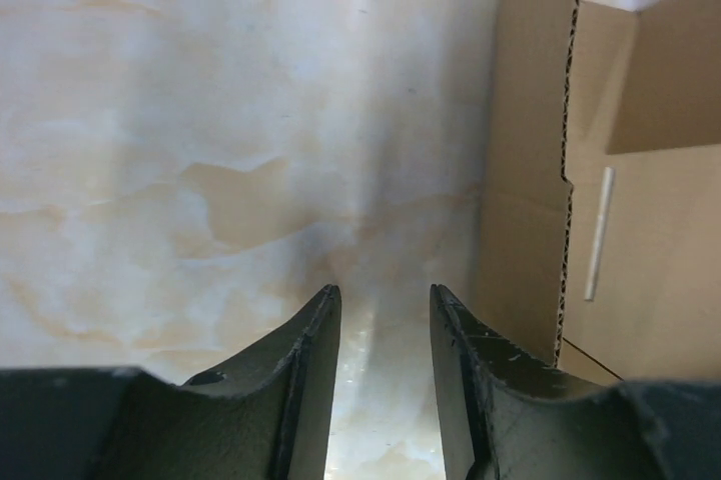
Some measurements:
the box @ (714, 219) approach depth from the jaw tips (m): 0.06
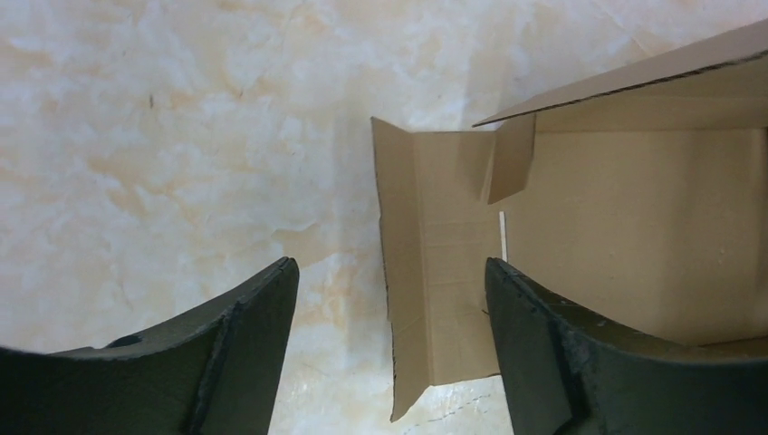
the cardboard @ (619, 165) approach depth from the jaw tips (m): 0.15
